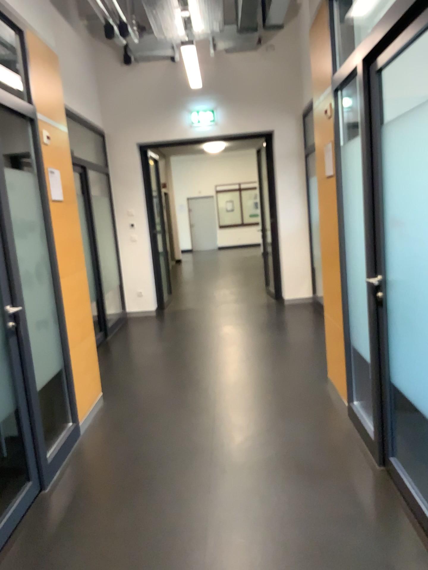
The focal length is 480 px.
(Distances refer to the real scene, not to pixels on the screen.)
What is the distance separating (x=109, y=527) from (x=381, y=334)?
1.59m

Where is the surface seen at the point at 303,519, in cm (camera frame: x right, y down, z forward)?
(40, 107, 218)

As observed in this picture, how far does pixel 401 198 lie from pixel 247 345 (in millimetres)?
3113

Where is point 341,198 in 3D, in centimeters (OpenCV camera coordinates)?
(82, -55, 312)

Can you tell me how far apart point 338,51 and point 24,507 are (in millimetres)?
3042

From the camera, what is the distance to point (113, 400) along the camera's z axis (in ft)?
12.6

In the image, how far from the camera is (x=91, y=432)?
3.29 metres

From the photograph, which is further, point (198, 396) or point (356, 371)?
point (198, 396)

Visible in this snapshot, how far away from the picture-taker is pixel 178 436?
3.09 meters

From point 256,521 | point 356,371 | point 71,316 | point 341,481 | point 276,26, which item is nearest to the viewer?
point 256,521

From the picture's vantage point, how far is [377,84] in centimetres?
224

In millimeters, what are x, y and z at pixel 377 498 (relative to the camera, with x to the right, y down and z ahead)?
(766, 1020, 2270)

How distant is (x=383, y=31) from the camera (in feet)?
6.48

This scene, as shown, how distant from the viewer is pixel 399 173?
2080 millimetres

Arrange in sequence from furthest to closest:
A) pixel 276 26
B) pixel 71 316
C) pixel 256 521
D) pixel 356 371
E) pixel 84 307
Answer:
pixel 276 26
pixel 84 307
pixel 71 316
pixel 356 371
pixel 256 521

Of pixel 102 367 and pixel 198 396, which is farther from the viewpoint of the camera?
pixel 102 367

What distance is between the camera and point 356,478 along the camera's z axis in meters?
2.45

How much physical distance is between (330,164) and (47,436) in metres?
2.49

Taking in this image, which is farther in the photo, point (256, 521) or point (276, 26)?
point (276, 26)

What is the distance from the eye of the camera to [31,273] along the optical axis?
2.88 meters

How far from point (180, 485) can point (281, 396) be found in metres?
1.28

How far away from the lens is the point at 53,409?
10.3ft

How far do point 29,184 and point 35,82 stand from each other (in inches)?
28.2
